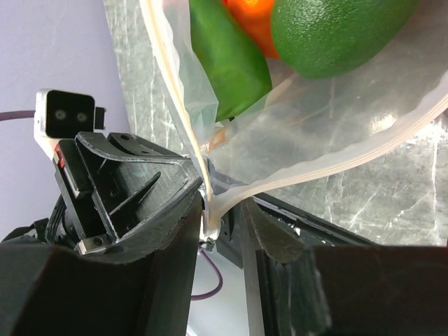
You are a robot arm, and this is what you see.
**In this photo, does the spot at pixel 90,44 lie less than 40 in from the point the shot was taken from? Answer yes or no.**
Yes.

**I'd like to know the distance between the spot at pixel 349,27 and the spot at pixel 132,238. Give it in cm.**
12.3 cm.

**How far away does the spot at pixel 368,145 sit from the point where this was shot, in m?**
0.217 m.

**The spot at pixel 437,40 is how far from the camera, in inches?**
6.6 in.

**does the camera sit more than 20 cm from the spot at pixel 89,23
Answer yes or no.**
Yes.

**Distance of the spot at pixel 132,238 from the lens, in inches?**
3.4 in.

